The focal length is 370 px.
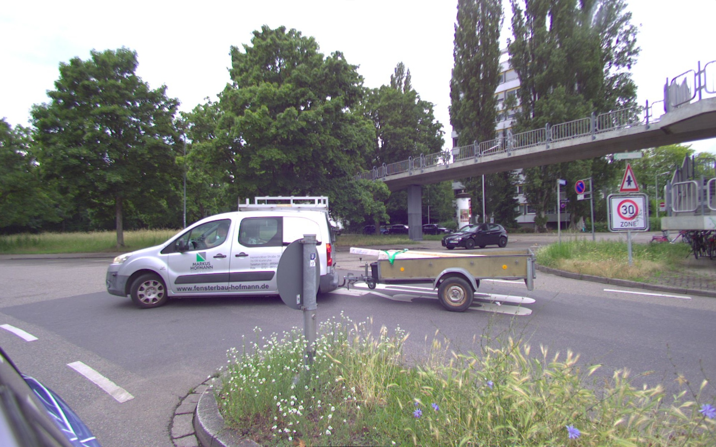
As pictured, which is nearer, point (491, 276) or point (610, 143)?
point (491, 276)

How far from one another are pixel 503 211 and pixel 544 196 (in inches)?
336

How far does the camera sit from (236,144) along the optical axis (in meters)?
20.7

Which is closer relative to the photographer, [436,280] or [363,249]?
[436,280]

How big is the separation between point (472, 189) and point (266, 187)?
1256 inches

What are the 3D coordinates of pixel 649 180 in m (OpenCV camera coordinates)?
(55.76, -7.66, 69.95)

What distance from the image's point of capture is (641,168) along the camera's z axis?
6921 centimetres

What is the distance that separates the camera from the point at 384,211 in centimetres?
2631

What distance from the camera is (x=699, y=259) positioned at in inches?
471

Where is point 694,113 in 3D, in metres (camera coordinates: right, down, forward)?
(8.76, -2.72, 9.51)

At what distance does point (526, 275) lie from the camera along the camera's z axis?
5.75 m

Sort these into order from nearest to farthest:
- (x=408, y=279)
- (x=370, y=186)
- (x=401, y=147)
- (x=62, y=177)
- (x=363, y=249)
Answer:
(x=408, y=279)
(x=363, y=249)
(x=62, y=177)
(x=370, y=186)
(x=401, y=147)

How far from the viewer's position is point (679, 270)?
984 cm

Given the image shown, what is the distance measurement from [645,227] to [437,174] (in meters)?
17.9

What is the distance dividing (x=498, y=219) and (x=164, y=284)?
169 feet

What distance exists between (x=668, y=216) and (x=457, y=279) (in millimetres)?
8429

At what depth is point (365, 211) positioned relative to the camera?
82.2 ft

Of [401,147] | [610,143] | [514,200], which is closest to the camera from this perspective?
[610,143]

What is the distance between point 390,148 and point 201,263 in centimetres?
2984

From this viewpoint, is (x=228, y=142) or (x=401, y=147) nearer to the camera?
(x=228, y=142)

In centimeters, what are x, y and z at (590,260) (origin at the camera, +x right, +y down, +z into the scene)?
(672, 106, 1050)

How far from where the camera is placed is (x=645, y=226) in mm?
9644

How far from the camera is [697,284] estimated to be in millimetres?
7906
